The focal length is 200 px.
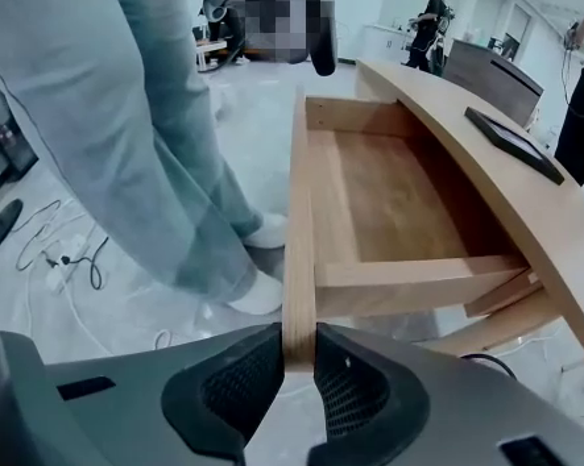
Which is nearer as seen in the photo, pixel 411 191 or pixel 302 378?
pixel 411 191

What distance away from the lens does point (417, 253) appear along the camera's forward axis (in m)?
0.18

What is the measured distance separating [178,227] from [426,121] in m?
0.38

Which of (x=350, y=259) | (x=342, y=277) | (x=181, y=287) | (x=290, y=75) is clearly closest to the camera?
(x=342, y=277)

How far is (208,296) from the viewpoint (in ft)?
1.31

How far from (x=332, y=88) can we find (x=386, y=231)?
6.577 feet

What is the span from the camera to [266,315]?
1.573 ft

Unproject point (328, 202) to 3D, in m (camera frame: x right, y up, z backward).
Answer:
(0.043, 0.036, -0.227)

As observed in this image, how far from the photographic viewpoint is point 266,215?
57.7 centimetres

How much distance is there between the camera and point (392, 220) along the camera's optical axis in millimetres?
209

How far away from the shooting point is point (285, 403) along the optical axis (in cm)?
36.0

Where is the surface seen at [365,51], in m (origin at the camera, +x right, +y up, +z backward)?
(1.224, 3.083, -2.527)

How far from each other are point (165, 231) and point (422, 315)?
64.1cm

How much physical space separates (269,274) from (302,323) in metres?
0.45

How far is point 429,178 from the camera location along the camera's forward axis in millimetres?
250

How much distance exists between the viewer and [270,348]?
0.09 meters

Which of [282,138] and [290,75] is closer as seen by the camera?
[282,138]

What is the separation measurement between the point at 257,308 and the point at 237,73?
8.283 feet

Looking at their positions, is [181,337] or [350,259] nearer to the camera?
[350,259]

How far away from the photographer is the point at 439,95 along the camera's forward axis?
0.895 feet

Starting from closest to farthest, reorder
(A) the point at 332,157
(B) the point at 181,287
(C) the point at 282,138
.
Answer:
(A) the point at 332,157 < (B) the point at 181,287 < (C) the point at 282,138

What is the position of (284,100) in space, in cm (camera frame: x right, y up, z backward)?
(-6.6, 99.1, -132.2)

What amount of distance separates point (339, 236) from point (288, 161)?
0.74 m
